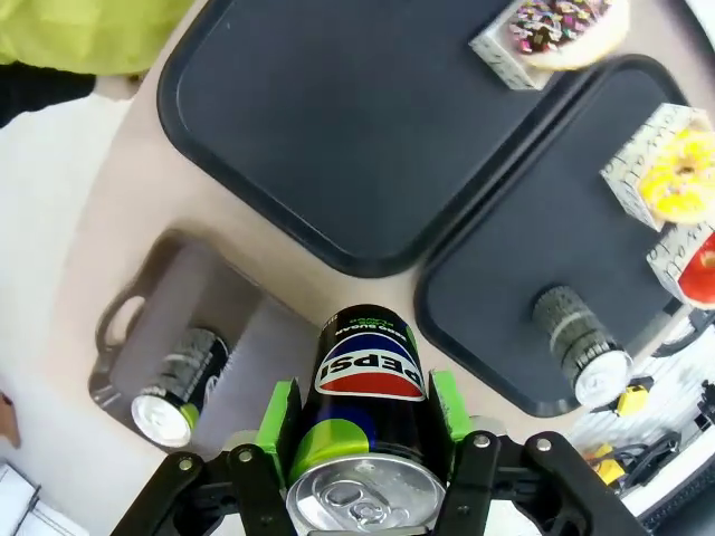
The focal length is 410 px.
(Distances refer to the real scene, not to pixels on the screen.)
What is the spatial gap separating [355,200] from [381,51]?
120mm

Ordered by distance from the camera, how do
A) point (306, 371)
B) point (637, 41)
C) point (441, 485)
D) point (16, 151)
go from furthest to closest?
point (16, 151) > point (306, 371) > point (637, 41) > point (441, 485)

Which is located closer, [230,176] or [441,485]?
[441,485]

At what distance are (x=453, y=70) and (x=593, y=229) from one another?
0.623 feet

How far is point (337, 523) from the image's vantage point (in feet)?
0.354

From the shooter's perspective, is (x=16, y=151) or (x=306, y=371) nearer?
(x=306, y=371)

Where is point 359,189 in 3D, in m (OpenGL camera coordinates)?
(0.002, 0.067, -0.318)

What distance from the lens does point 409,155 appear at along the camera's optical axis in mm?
306

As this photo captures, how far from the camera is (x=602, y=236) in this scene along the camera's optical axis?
0.328 m

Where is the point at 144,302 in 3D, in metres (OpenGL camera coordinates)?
(-0.210, -0.029, -0.363)

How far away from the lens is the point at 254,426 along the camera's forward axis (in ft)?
1.415

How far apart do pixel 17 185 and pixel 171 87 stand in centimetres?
145.5

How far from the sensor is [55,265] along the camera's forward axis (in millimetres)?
1280

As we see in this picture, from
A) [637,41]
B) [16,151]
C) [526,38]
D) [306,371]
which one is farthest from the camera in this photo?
[16,151]

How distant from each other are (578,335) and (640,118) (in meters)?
0.204

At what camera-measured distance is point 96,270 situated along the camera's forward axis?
357 mm

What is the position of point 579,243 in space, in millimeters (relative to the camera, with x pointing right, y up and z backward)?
(203, 27, -332)

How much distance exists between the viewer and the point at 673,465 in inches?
25.37

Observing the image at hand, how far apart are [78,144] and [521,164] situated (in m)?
1.360

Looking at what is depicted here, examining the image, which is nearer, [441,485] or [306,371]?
[441,485]

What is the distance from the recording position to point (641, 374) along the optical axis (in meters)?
0.587

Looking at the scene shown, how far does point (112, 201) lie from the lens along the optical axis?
32.6cm

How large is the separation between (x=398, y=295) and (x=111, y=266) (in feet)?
0.931
